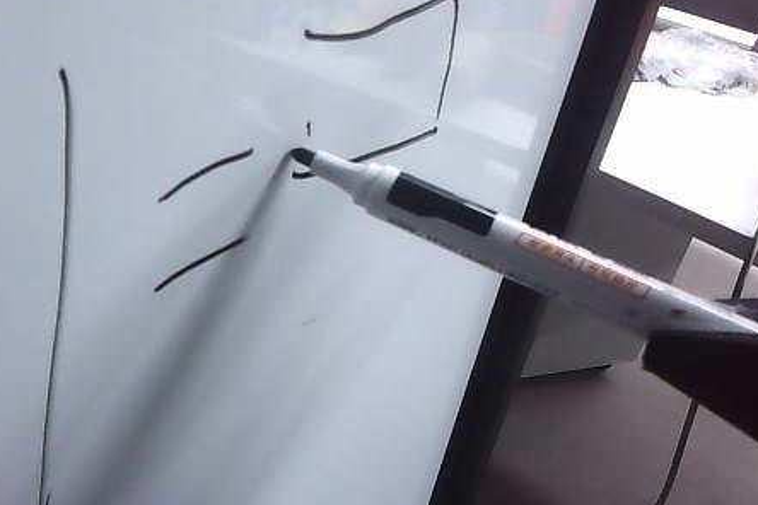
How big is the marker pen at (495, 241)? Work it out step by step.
Real size ≈ 11.8 cm
Endpoints: (292, 156), (710, 332)
Size in pixels = √((710 - 292)² + (332 - 156)²) = 454 px
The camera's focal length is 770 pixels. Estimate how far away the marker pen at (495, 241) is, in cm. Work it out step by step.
Depth = focal length · real size / size in pixels = 770 · 11.8 / 454 = 20.0 cm
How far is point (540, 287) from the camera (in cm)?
20.6
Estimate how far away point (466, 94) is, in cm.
29.0
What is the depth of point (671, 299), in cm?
19.5
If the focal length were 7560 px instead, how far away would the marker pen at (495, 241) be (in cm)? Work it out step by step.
Depth = focal length · real size / size in pixels = 7560 · 11.8 / 454 = 196.5 cm
